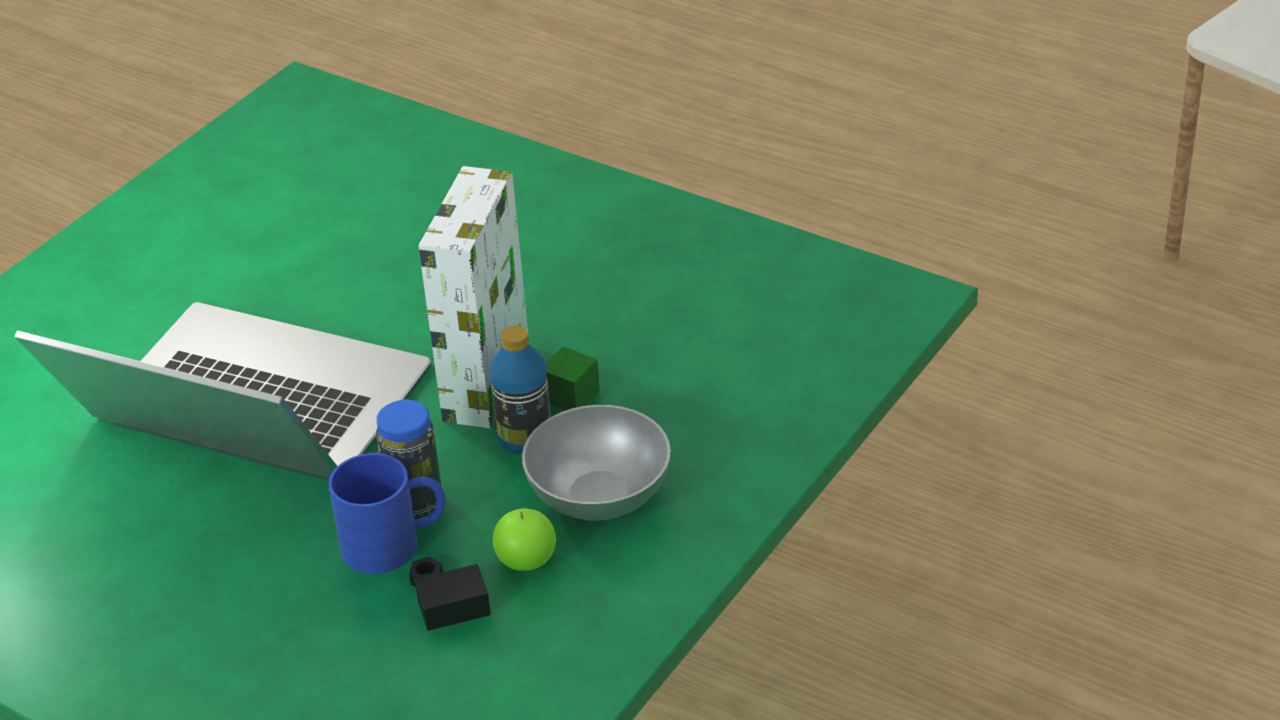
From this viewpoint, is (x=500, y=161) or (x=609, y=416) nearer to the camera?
(x=609, y=416)

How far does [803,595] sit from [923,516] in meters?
0.26

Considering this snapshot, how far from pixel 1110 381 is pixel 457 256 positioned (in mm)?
1721

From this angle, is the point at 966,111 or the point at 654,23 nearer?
the point at 966,111

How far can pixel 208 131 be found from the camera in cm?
307.8

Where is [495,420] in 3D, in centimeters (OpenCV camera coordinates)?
(-16.8, 7.0, 257.7)

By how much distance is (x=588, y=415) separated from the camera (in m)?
2.50

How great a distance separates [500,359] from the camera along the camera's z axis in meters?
2.47

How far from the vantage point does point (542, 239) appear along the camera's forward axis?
2.85m

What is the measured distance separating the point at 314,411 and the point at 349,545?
26.0cm

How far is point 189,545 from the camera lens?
2439 mm

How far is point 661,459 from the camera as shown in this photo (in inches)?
96.85

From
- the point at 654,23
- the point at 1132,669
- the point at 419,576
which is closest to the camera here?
the point at 419,576

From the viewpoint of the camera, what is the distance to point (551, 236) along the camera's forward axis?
285.1 cm

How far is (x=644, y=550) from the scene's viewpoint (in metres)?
2.40

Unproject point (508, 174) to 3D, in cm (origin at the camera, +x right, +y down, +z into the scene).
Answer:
(-14.9, -21.0, 251.3)

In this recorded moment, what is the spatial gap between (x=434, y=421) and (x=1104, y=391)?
158.3 cm
